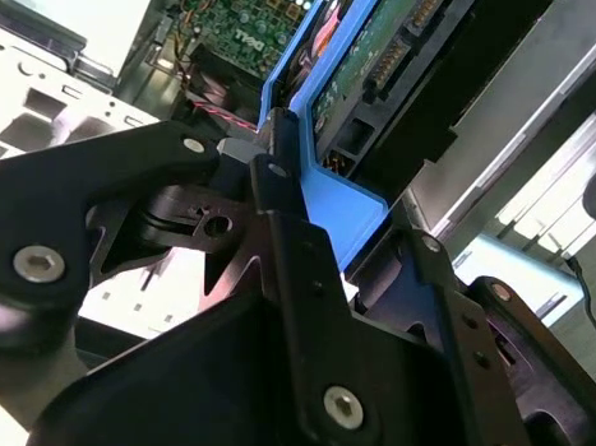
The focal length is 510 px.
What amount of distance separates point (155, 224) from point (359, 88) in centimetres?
6.6

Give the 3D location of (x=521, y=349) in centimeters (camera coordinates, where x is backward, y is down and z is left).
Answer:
(-11.0, 2.7, -4.8)

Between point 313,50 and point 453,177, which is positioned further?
point 453,177

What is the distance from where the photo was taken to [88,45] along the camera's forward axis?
28.2 centimetres

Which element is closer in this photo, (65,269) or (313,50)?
(65,269)

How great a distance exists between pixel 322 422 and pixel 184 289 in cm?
55.8

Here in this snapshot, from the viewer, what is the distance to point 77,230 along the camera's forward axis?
0.075 metres

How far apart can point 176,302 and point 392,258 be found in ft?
1.708

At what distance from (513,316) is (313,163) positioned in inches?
2.39

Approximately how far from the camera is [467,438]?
0.073 metres

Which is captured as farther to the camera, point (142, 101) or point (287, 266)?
point (142, 101)

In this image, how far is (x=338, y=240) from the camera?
0.140 meters

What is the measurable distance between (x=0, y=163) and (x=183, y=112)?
24.0cm

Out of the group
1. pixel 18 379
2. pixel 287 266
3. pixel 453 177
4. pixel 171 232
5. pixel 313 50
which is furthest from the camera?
pixel 453 177

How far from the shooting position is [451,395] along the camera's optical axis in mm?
81

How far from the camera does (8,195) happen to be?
7.5cm

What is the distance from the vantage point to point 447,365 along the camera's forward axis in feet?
0.284

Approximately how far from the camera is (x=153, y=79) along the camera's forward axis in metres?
0.381

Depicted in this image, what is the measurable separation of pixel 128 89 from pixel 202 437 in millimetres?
317

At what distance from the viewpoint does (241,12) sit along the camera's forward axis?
0.406 metres

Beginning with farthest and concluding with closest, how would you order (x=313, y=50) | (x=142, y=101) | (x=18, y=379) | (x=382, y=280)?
(x=142, y=101) > (x=313, y=50) > (x=382, y=280) > (x=18, y=379)

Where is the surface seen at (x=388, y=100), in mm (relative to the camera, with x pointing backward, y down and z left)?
(-130, -32, -24)

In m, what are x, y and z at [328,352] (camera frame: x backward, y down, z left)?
(-0.073, 0.018, -0.004)
